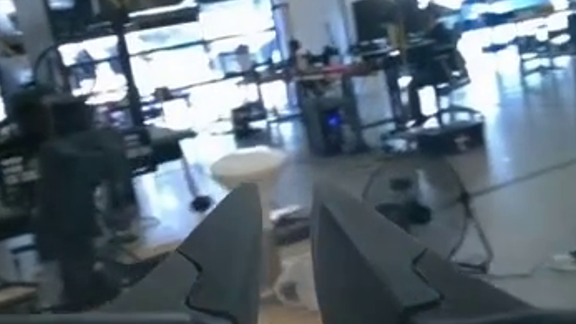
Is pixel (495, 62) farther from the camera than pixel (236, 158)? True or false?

True.

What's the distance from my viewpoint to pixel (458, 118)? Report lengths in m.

4.71 m.

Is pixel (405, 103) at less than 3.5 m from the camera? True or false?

False.

